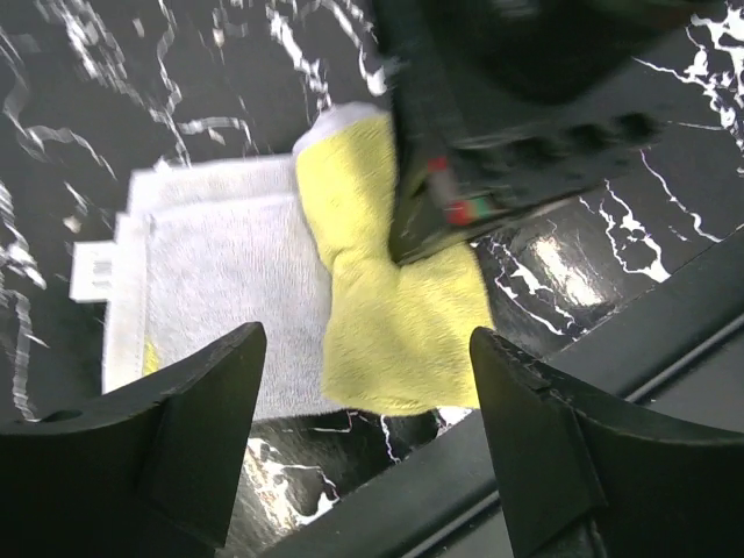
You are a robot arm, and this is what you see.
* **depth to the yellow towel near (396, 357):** 18.6 cm
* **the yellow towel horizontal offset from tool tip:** 1.1 cm right
